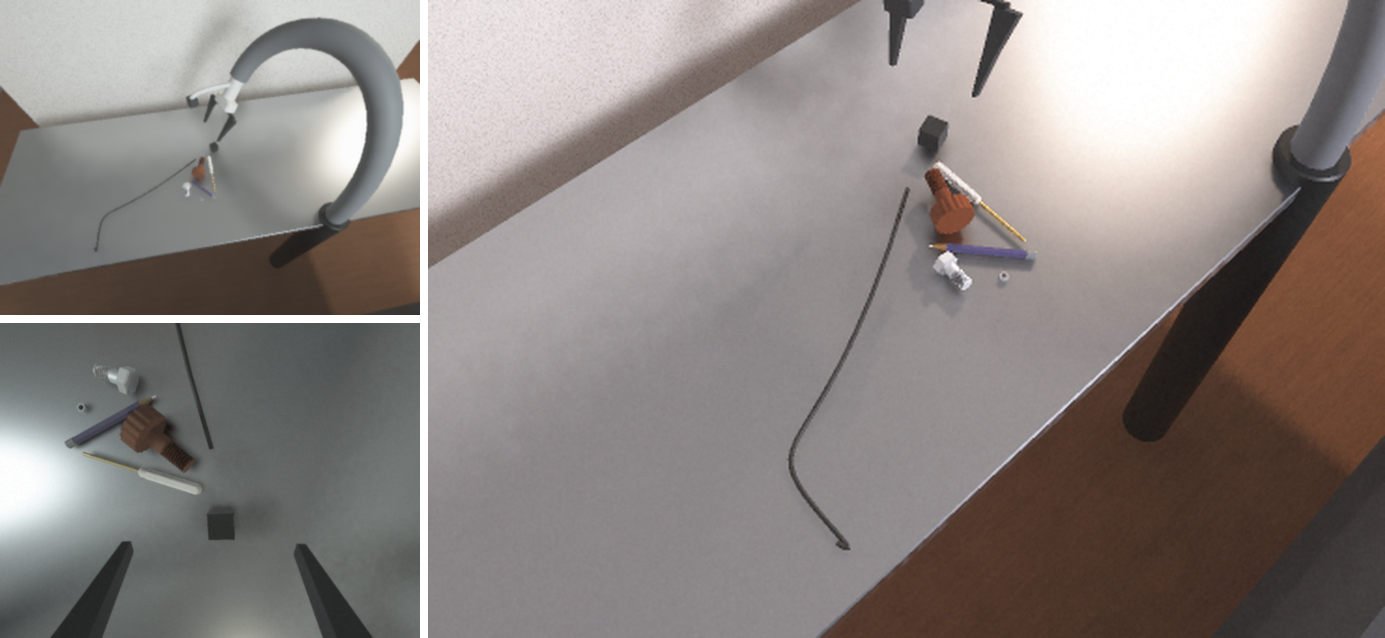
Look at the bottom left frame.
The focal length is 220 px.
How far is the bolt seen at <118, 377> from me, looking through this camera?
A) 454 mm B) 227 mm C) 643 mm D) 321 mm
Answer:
B
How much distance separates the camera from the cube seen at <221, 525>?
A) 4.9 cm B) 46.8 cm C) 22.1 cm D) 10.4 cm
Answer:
C
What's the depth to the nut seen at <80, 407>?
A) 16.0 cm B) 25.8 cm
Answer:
B
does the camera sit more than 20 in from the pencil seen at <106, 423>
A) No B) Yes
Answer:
A
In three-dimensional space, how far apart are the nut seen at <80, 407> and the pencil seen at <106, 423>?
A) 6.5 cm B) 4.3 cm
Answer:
B
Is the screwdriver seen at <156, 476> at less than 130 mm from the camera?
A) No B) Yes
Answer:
A
